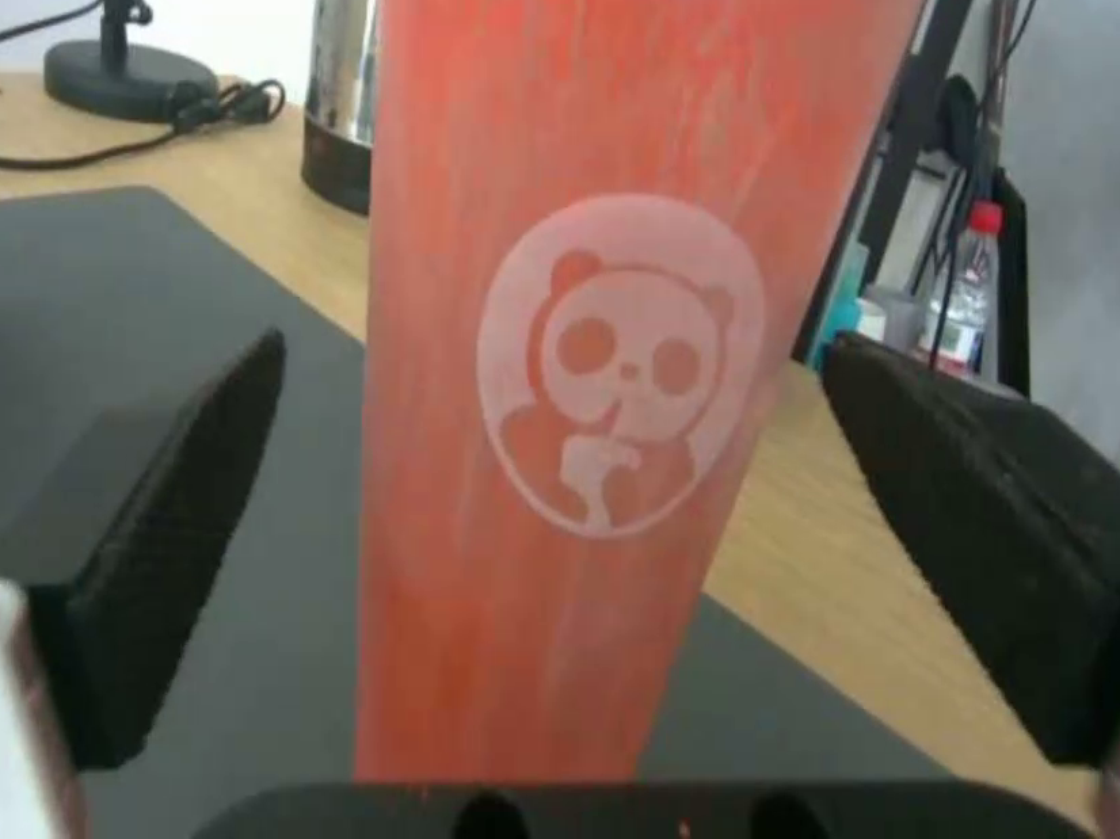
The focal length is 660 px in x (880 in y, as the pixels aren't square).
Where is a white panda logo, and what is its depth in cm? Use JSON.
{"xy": [624, 319], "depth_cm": 8.7}
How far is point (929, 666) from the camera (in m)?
0.264
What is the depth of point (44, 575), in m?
0.071
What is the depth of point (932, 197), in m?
1.354
